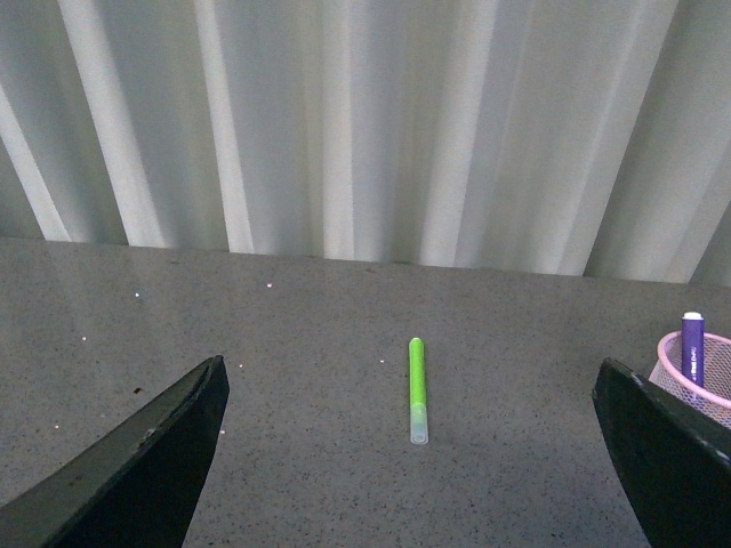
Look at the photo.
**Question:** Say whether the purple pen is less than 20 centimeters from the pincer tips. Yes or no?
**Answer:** No

